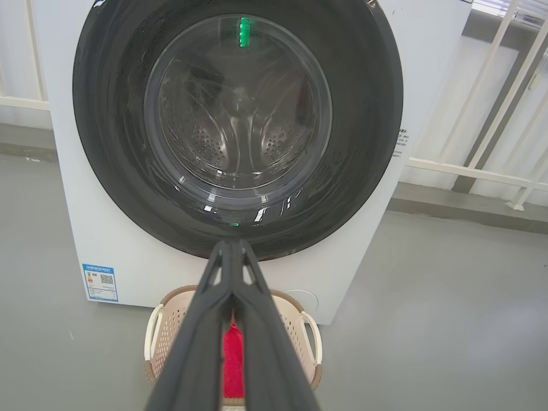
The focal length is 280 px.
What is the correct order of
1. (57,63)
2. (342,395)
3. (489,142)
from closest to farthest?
(57,63)
(342,395)
(489,142)

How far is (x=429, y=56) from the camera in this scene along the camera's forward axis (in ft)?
1.364

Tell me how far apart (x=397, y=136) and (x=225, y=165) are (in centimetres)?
28.4

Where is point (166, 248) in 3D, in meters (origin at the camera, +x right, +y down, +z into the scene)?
(-0.212, 0.087, 0.536)

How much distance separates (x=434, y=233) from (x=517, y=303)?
0.406m

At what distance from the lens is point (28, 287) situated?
0.602 m

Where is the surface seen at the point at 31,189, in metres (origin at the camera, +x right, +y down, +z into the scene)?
(-0.926, -0.061, 0.950)

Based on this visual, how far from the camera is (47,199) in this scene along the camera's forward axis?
3.008 feet

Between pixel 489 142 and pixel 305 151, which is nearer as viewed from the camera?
pixel 305 151

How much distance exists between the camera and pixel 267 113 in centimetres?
46.2

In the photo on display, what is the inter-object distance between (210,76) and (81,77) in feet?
0.608

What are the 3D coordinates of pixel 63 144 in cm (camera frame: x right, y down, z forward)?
(-34.6, -10.0, 41.4)

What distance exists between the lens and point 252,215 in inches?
20.10

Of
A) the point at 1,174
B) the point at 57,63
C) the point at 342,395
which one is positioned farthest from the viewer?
the point at 1,174

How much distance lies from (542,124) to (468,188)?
43.1 cm

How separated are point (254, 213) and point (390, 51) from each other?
1.050 ft

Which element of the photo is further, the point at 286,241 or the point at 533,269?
the point at 533,269

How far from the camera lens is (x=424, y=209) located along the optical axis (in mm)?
1473

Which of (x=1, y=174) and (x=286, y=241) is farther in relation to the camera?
(x=1, y=174)

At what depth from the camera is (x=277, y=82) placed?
430 mm

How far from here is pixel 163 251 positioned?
53.8 centimetres

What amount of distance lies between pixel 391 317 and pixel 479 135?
1.222 meters

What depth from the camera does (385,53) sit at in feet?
1.204
